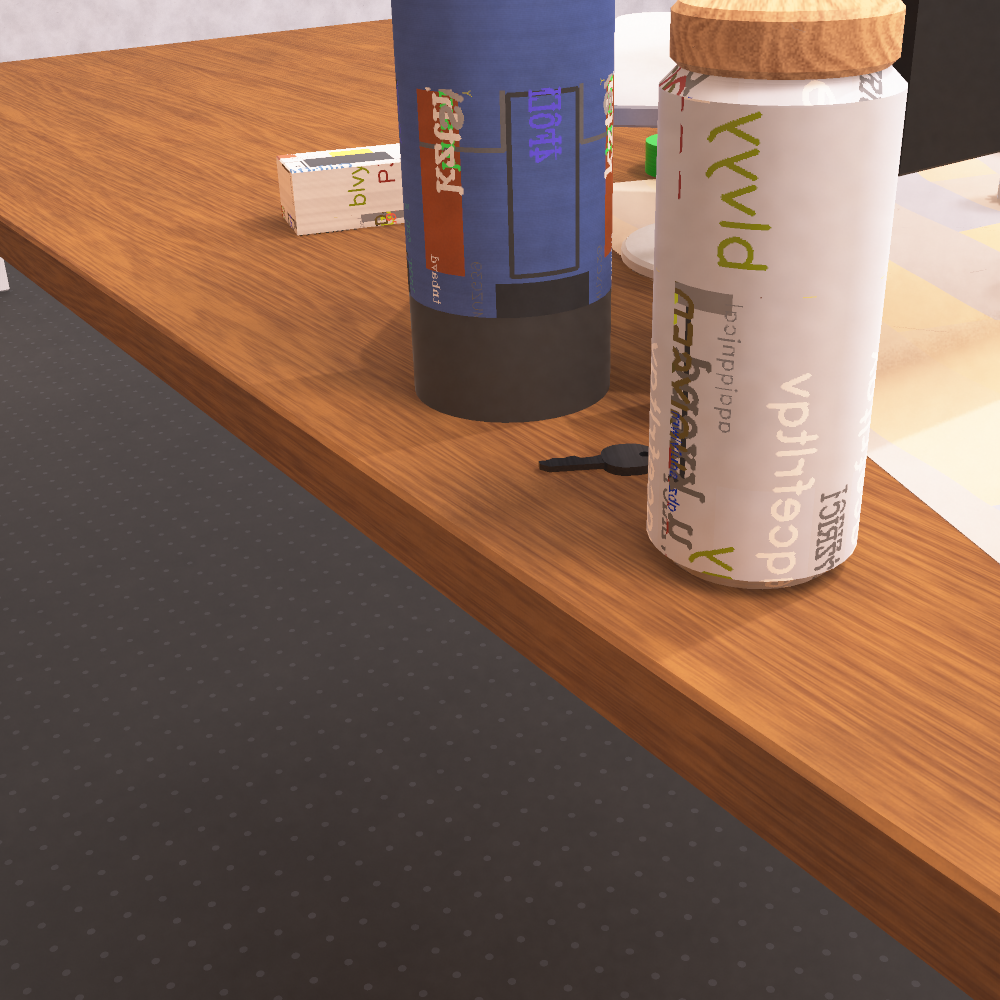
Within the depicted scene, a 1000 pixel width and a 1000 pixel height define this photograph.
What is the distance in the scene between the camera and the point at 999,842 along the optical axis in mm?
273

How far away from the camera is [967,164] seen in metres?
0.808

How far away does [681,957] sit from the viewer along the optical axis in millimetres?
1035

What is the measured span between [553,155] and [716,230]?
0.129 m

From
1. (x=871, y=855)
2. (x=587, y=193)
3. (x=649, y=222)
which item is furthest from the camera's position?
(x=649, y=222)

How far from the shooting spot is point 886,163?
1.035 feet

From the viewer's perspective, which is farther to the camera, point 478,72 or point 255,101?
point 255,101

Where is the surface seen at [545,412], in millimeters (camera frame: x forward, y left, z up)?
(474, -17, 32)

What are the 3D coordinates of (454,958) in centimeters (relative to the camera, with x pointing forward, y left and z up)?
(104.1, 3.6, -36.7)

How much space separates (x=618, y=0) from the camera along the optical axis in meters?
3.929

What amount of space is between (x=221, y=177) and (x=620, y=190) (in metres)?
0.258

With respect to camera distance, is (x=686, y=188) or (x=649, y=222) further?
(x=649, y=222)

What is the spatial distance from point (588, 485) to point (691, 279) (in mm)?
111

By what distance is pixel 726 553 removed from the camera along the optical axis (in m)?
0.356

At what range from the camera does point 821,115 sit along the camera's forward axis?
0.301m

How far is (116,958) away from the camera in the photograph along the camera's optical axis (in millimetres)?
1050

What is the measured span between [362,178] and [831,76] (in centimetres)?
43.3
